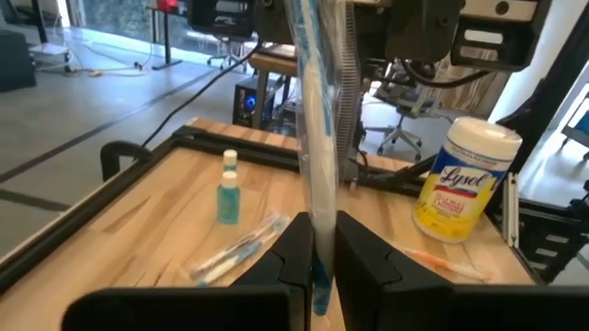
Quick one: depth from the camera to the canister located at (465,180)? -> About 49.0 cm from the camera.
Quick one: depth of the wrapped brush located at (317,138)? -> About 9.3 cm from the camera.
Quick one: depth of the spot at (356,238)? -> About 8.2 cm from the camera.
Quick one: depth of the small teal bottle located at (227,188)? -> About 46.2 cm from the camera.
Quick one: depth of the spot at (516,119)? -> About 56.8 cm from the camera.
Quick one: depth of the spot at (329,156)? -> About 9.2 cm from the camera.
